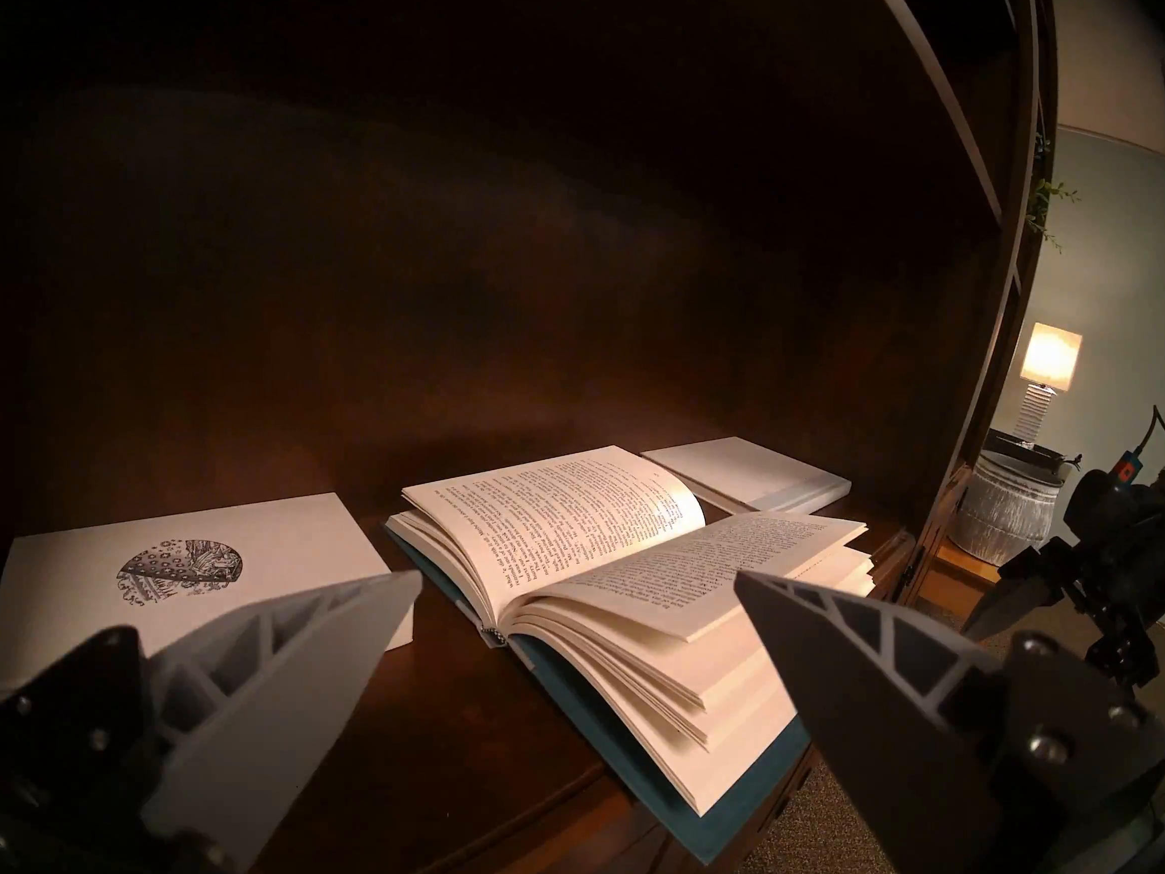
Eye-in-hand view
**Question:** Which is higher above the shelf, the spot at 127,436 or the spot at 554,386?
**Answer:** The spot at 554,386 is higher.

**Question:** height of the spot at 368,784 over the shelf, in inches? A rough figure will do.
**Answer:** Its height is 0 inches.

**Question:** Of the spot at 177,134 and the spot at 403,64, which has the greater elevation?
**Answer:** It's the spot at 403,64.

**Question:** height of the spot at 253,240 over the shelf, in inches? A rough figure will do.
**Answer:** Its height is 8 inches.

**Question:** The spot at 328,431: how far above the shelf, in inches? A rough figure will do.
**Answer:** It's 3 inches up.

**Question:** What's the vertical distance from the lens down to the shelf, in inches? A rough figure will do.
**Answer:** The camera is at 9 inches.

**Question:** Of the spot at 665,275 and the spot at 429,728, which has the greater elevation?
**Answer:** It's the spot at 665,275.

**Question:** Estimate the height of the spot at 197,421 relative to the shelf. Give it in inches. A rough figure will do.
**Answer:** Its height is 4 inches.

